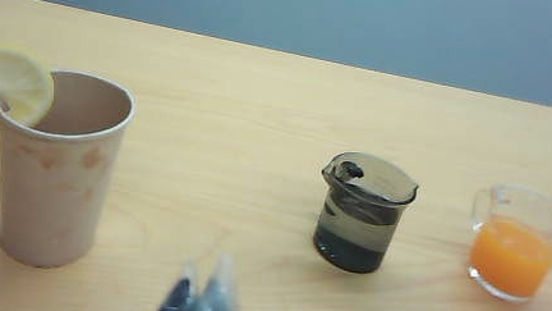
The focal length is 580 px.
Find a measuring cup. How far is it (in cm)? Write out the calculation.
Pixel: (363, 210)
Opposite edges: (328, 260), (382, 159)
Size in pixels = sqrt((382 - 328)^2 + (260 - 159)^2) = 115 px
Physical size: about 8.0 cm
Depth = focal length * physical size / size in pixels = 580 * 8.0 / 115 = 40.3 cm
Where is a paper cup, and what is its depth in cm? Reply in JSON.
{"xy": [60, 167], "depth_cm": 29.7}
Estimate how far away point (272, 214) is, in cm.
42.6
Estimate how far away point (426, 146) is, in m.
0.595
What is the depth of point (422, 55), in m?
1.881
